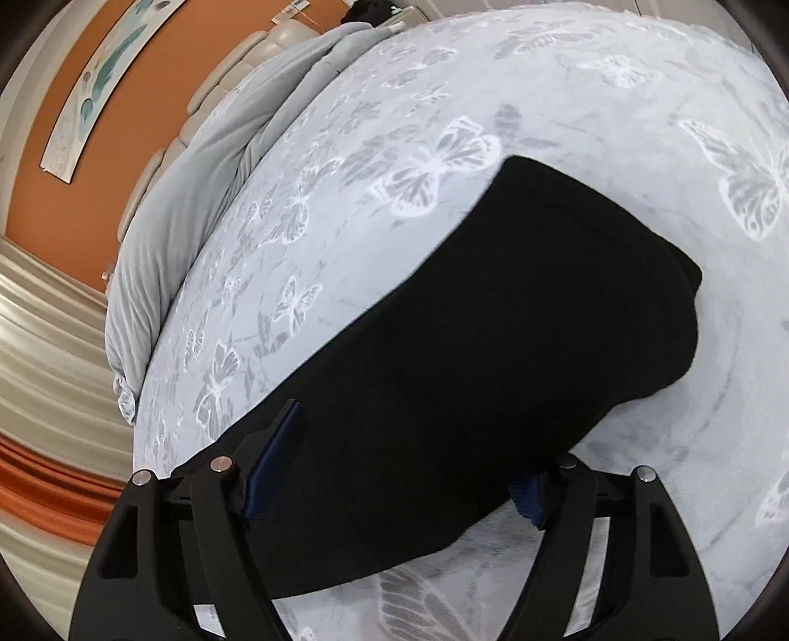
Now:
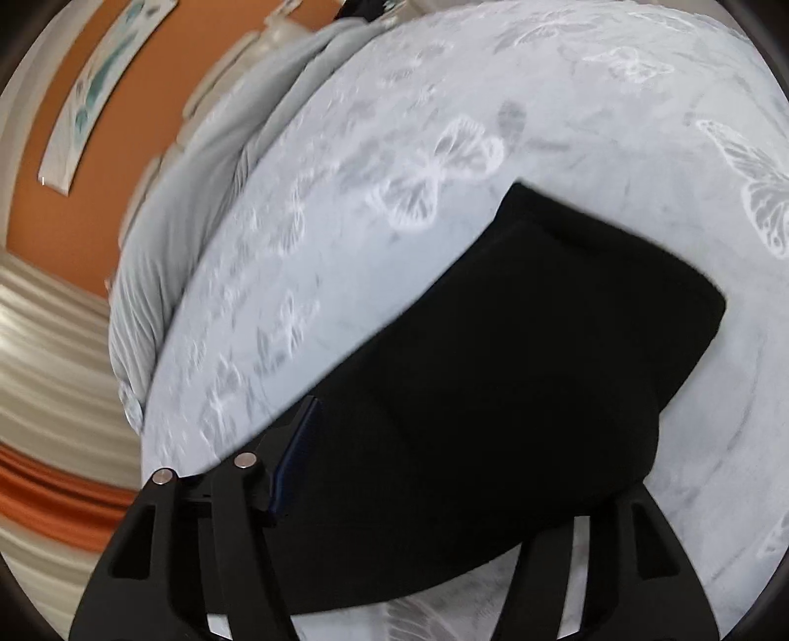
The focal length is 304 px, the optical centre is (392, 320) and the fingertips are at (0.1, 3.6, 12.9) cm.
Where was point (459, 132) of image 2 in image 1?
[459, 131]
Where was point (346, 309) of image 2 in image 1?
[347, 289]
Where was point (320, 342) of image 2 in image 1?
[321, 320]
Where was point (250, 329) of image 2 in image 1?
[251, 313]
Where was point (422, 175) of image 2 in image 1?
[424, 168]
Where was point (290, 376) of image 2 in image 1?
[291, 354]
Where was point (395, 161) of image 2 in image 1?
[398, 157]
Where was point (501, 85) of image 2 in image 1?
[499, 89]
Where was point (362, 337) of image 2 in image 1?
[360, 312]
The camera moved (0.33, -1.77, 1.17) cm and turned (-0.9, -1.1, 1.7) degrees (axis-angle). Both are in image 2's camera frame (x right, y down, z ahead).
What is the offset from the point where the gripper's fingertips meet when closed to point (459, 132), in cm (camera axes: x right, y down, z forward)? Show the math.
Same point in image 1: (459, 131)
Lens distortion: too large to triangulate
Depth by eye ≈ 19.9 cm
Right of the camera ≈ 5.2 cm
Down from the camera ≈ -14.5 cm
Offset = (right, down, depth) - fingertips = (5.2, -14.5, 19.9) - (0.1, 3.6, 12.9) = (5.1, -18.1, 7.0) cm
Between the fingers? no
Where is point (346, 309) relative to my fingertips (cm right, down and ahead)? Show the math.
Same point in image 1: (347, 289)
Lens distortion: small
Without the rotation = (347, 289) rotated by (0.9, 1.1, -1.7) degrees = (352, 286)
Disparity in y = 286 - 309 = -23 px
Pixels from centre = 286 - 320 = -34 px
Depth = (focal length × move down - pixels from centre × move ahead) / disparity = (304 × (-1.77) - (-34) × 1.17) / (-23) = (-538.08 - (-39.78)) / (-23) = -498.3 / (-23) = 21.7 cm
Right of the camera = (x - centre x) × depth / focal length = (346 - 392) × 21.7 / 304 = -3.3 cm
Down from the camera = (y - centre y) × depth / focal length = (309 - 320) × 21.7 / 304 = -0.8 cm
Offset = (right, down, depth) - fingertips = (-3.3, -0.8, 21.7) - (0.1, 3.6, 12.9) = (-3.4, -4.4, 8.8) cm
Between the fingers? no
